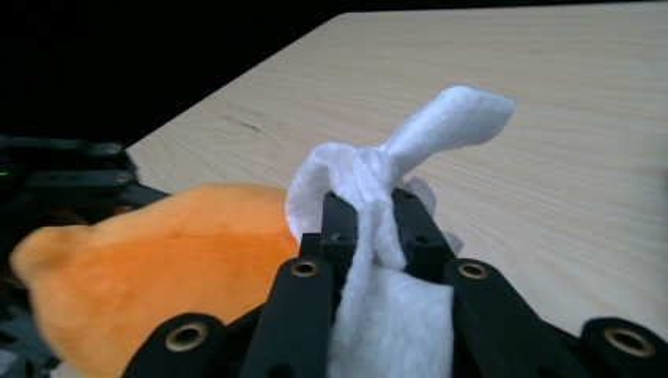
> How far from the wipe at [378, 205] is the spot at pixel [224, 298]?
5.1 centimetres
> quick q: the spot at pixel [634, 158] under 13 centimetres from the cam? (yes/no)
No
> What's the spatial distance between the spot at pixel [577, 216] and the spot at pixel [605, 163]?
5.2 centimetres
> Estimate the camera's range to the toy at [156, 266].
10.4 centimetres
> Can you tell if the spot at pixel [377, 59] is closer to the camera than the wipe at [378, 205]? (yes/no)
No
